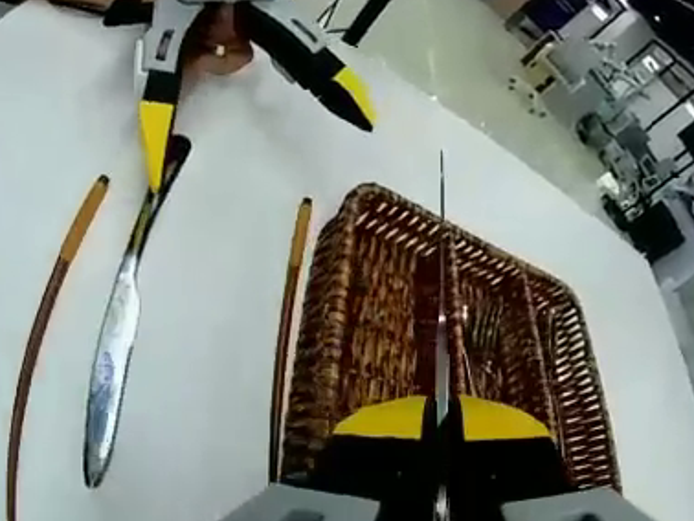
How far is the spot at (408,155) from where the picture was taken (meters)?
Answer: 0.396 meters
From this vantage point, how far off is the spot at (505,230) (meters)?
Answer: 0.426 meters
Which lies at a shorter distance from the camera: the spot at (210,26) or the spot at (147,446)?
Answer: The spot at (147,446)
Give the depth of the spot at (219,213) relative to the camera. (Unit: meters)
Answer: 0.251 meters
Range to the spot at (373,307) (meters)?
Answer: 0.267 meters
